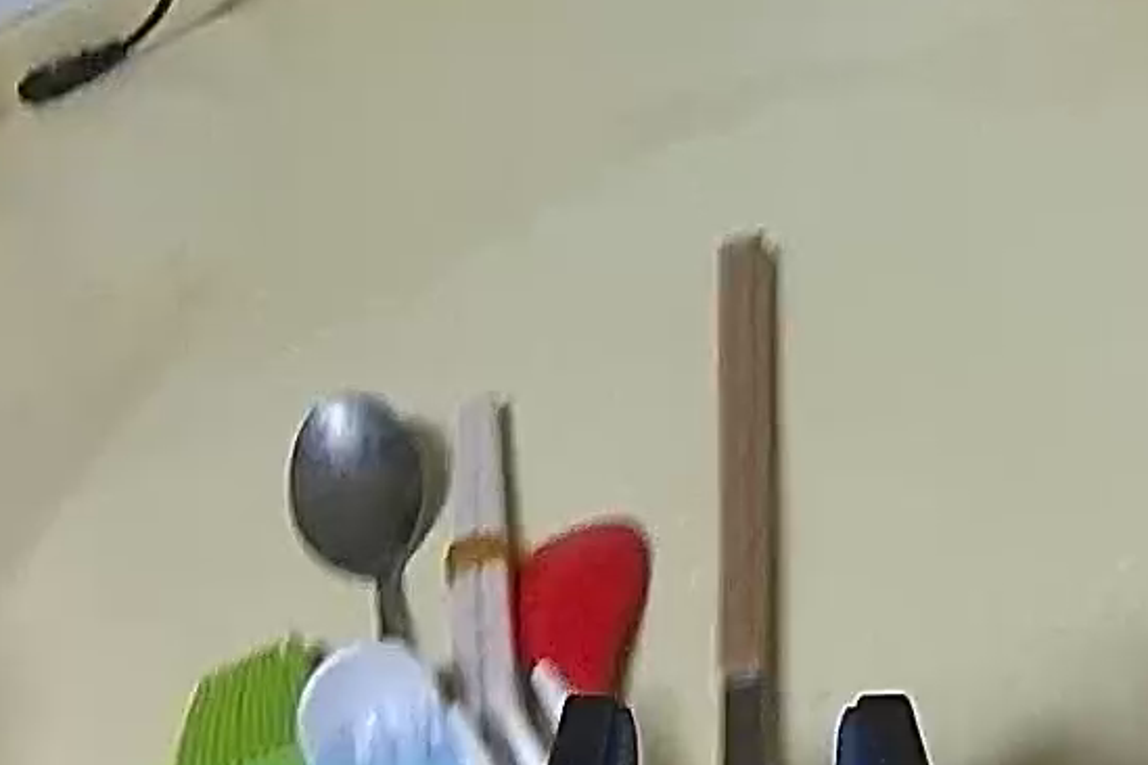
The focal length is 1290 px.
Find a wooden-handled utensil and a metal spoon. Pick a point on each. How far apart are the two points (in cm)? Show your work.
Wooden-handled utensil: at (745, 452), depth ≈ 23.2 cm
Metal spoon: at (358, 483), depth ≈ 24.2 cm
Offset across the image ≈ 7.4 cm
Depth offset = 24.2 − 23.2 = 1.0 cm
Distance = √(offset across the image² + depth offset²) = √(7.4² + 1.0²) = 7.5 cm
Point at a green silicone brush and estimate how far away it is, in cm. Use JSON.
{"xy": [241, 763], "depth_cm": 19.2}
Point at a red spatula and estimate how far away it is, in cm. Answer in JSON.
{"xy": [586, 586], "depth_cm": 21.3}
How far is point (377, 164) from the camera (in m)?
0.392
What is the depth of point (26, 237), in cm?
47.3
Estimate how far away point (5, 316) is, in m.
0.414
